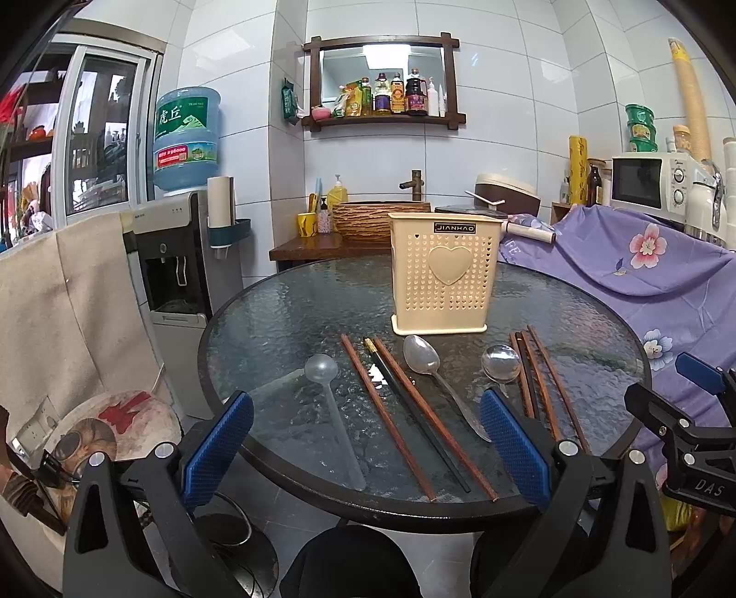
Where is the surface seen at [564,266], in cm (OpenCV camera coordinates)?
(64.5, -14.2, 75.6)

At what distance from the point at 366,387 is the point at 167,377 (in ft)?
3.770

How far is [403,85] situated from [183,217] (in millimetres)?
1081

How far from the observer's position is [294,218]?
3.931ft

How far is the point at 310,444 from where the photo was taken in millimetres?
211

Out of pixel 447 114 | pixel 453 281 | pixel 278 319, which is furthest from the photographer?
pixel 447 114

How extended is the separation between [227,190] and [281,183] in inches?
12.59

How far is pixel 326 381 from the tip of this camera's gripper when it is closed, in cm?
17.3

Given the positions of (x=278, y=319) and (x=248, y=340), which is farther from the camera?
(x=278, y=319)

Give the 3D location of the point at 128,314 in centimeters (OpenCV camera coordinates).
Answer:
(-89.3, 1.9, 77.1)

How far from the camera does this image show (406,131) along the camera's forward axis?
1150 mm

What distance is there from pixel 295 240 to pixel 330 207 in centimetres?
24.4

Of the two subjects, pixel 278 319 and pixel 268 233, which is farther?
pixel 268 233

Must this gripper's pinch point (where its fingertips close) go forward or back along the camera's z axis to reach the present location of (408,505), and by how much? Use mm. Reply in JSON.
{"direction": "forward", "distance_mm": 20}

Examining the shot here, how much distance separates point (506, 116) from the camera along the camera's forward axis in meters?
1.043

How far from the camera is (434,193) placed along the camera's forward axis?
1.258 metres

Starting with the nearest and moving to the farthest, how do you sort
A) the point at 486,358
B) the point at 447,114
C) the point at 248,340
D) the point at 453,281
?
the point at 486,358 → the point at 453,281 → the point at 248,340 → the point at 447,114

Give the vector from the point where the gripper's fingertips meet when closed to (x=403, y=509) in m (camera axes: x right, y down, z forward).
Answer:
(0.024, 0.094, 0.018)

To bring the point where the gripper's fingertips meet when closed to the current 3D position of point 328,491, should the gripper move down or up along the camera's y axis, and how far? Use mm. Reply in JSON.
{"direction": "down", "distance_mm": 90}

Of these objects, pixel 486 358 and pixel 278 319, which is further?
pixel 278 319

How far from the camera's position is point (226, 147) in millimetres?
879

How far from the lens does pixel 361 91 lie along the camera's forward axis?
101.4 cm

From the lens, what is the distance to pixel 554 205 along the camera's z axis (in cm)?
116.0

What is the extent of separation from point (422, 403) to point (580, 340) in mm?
294

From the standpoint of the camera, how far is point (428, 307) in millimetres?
363

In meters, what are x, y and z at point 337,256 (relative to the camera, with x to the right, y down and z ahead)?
(-0.104, -0.182, 0.958)

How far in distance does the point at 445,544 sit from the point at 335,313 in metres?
0.777
